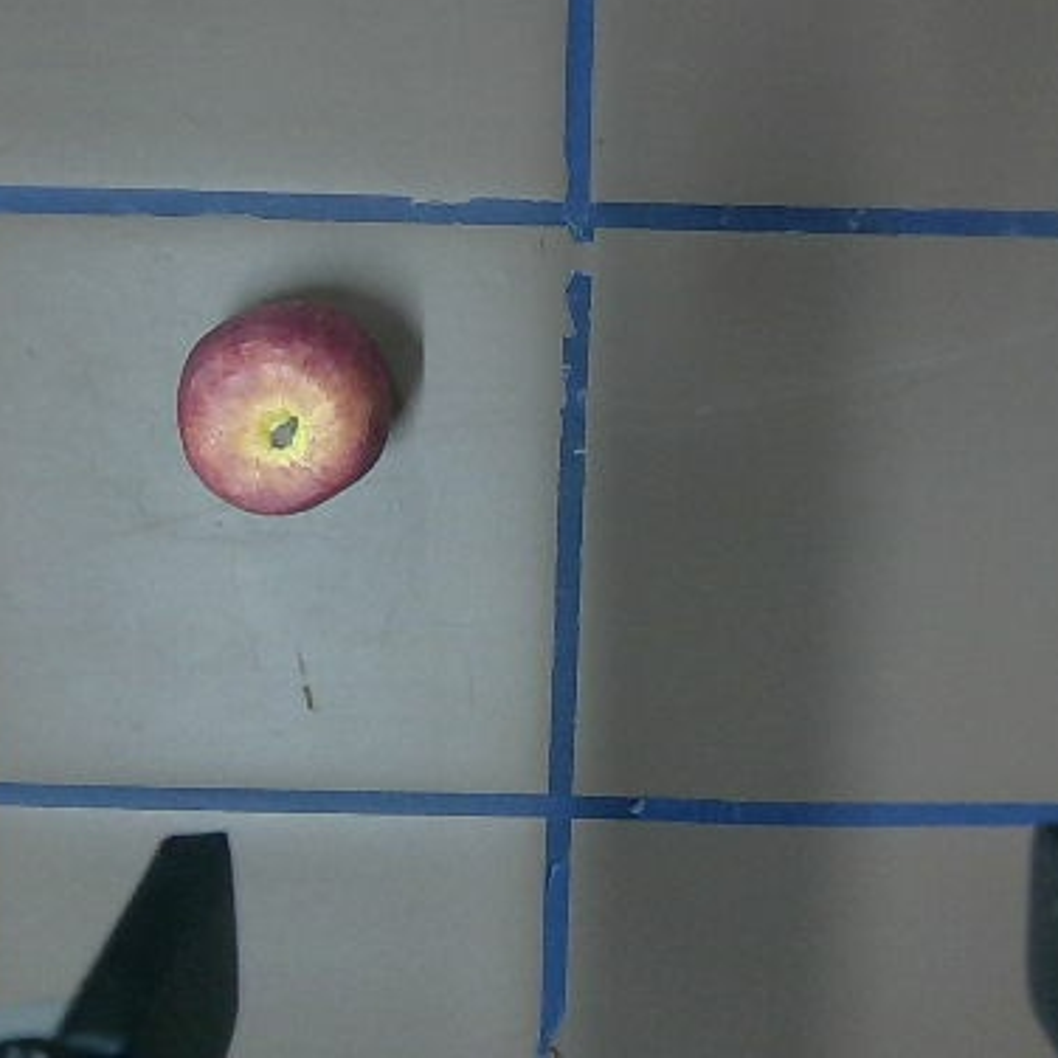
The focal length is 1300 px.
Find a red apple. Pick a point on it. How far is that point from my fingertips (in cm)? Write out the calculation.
Where the fingertips would meet: pixel (623, 856), depth ≈ 16.0 cm
Red apple: pixel (285, 398), depth ≈ 43.9 cm
Forward = object depth - fingertip depth = 43.9 - 16.0 = 27.9 cm
Right of the fingertips ≈ -9.2 cm
Down from the fingertips ≈ -5.4 cm
Total distance = sqrt(forward^2 + right^2 + down^2) = sqrt(27.9^2 + (-9.2)^2 + (-5.4)^2) = 29.9 cm
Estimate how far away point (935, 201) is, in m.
0.492
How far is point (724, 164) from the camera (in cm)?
49.1
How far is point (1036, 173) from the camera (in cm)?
49.0
